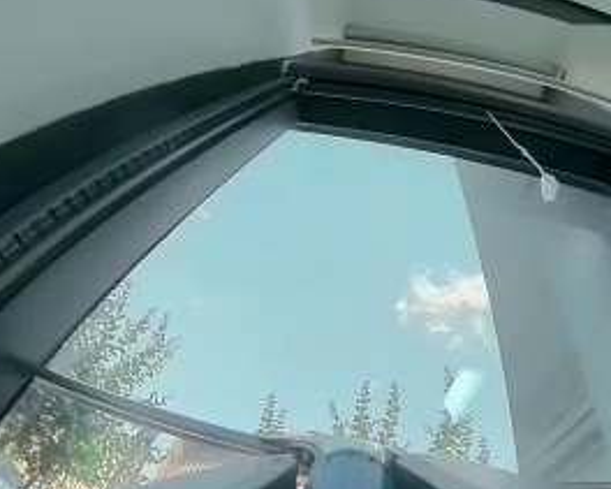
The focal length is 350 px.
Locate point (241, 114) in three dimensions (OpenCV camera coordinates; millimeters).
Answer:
(-81, -164, 437)

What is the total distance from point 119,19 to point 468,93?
51.3 centimetres

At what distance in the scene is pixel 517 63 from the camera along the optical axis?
40.51 inches

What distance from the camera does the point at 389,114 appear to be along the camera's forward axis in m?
0.592

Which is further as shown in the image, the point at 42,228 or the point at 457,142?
the point at 457,142

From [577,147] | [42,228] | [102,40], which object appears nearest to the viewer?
[42,228]

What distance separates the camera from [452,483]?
7.5 cm

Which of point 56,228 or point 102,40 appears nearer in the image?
point 56,228

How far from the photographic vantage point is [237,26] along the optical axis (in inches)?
18.17

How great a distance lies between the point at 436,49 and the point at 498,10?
25.7 centimetres

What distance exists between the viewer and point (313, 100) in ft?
2.016

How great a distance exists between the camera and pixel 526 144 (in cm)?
54.2

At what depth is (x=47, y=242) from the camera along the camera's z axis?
0.198m

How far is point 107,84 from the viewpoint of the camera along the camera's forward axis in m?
0.274

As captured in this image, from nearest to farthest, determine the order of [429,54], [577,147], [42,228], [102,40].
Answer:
[42,228], [102,40], [577,147], [429,54]

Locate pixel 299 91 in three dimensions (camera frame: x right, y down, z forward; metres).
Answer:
(-0.013, -0.270, 0.604)

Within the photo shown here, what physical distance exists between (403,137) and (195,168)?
1.357 feet

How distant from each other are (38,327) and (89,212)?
3.31 inches

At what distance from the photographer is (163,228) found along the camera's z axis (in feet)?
1.037

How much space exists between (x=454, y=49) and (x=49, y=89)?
1226 mm

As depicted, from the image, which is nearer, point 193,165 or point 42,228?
point 42,228

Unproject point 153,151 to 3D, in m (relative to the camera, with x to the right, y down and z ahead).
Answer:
(-0.131, -0.081, 0.293)

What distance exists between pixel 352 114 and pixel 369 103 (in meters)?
0.039
